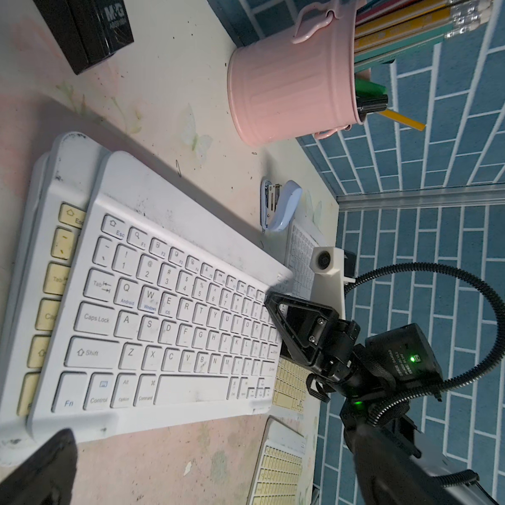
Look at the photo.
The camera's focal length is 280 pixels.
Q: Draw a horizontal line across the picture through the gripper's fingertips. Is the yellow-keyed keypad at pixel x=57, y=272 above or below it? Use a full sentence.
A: In the picture, the yellow-keyed keypad at pixel x=57, y=272 is above the gripper's fingertips.
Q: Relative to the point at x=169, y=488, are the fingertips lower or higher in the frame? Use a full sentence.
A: The fingertips are higher in the frame.
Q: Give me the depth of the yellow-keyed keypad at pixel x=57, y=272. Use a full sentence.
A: The yellow-keyed keypad at pixel x=57, y=272 has a depth from the camera of 13.7 centimetres.
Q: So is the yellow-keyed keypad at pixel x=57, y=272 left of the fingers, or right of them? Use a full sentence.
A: In the photo, the yellow-keyed keypad at pixel x=57, y=272 is found to the left of the gripper.
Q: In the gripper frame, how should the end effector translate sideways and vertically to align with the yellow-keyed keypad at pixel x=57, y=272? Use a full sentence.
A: The sideways and vertical offset from the gripper's axis to the yellow-keyed keypad at pixel x=57, y=272 is 7.7 centimetres to the left and 2.4 centimetres up.
